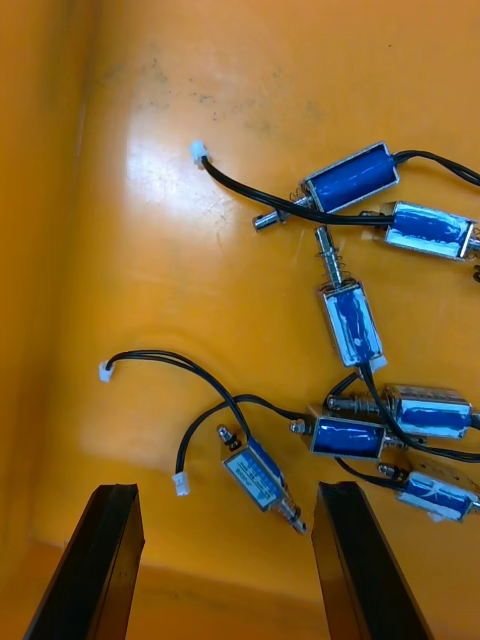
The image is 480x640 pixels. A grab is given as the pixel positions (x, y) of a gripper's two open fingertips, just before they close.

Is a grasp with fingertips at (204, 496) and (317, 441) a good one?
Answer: No

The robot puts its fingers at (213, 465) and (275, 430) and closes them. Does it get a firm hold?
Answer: Yes

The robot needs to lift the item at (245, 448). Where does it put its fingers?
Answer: [[246, 501], [295, 455]]

